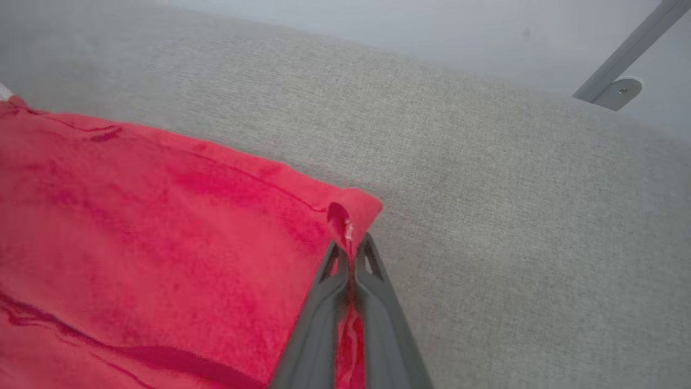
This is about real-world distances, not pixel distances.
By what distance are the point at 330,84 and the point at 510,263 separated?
0.177m

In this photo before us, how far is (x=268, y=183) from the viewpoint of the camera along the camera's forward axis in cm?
16.9

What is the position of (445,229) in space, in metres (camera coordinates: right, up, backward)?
(0.063, -0.023, -0.166)

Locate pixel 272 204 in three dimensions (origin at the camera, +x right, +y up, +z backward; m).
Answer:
(-0.044, -0.007, -0.164)

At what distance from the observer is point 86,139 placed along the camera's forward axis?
18.2cm

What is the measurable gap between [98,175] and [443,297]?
0.777 ft

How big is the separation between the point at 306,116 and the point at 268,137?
3.2cm

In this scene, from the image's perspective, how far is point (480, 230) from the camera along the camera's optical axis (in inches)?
6.50

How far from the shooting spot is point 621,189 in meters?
0.172

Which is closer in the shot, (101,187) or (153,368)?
(153,368)

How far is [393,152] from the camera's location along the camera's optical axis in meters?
0.185

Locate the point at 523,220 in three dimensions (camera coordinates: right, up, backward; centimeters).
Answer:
(11.4, -1.7, -16.7)

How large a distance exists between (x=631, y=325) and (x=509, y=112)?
0.500 feet

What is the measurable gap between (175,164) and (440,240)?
178 millimetres

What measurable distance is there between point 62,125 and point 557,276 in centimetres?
35.1

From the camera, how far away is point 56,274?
15.3 centimetres

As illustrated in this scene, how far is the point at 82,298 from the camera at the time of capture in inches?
5.72

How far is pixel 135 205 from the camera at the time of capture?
166 mm

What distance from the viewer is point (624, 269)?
0.155m

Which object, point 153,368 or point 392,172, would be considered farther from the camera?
point 392,172
